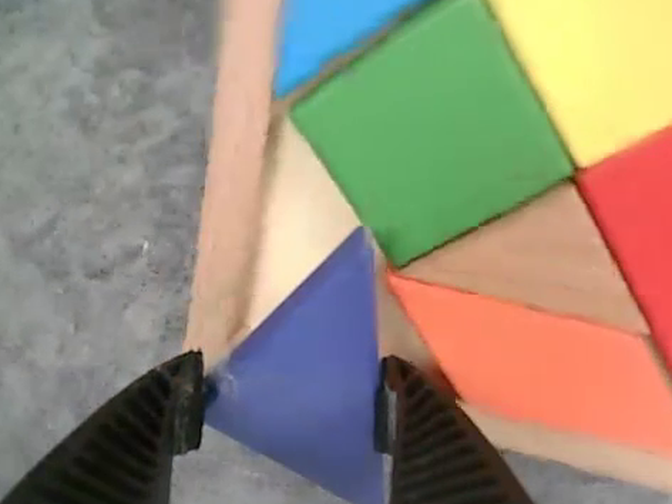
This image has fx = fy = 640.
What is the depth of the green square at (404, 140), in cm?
10.3
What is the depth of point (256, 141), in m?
0.120
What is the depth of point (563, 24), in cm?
10.2
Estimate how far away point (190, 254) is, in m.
0.137
